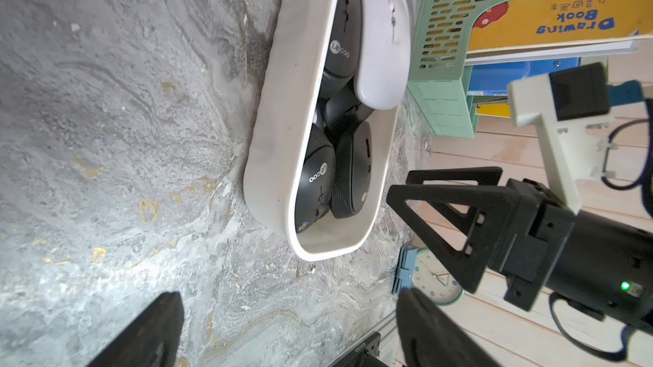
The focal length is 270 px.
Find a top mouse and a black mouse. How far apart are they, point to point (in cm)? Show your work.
Top mouse: at (343, 53), depth ≈ 20.7 cm
Black mouse: at (316, 179), depth ≈ 20.8 cm
Offset in the image plane ≈ 9.3 cm
Depth offset = 20.8 − 20.7 = 0.1 cm
Total distance = √(offset in the image plane² + depth offset²) = √(9.3² + 0.1²) = 9.3 cm
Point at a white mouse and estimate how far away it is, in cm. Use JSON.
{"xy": [386, 43], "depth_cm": 24.4}
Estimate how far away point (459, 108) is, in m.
0.521
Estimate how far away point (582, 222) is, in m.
0.169
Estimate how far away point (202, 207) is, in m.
0.201
